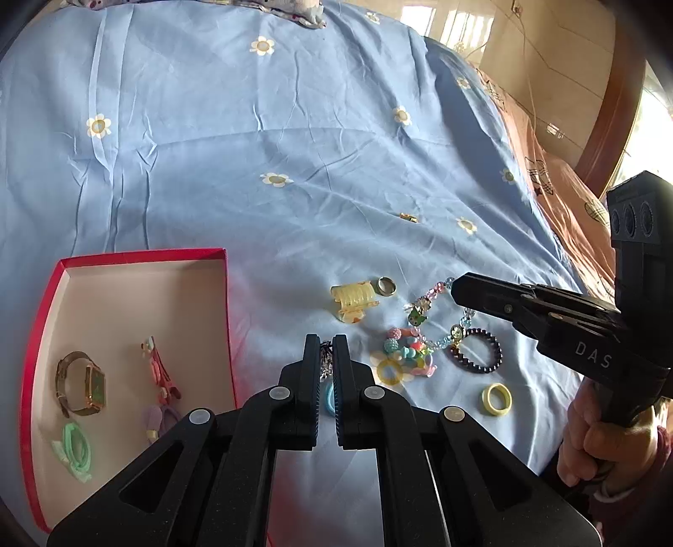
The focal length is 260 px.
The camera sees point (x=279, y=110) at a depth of 391 millimetres.
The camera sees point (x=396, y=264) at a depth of 296 millimetres.
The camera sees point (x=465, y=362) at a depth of 226 millimetres.
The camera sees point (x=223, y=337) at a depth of 207 millimetres.
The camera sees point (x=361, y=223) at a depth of 333 millimetres.
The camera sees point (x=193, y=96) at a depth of 317 millimetres.
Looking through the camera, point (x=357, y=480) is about 142 millimetres away.
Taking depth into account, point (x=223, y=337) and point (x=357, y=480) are 158 millimetres apart.
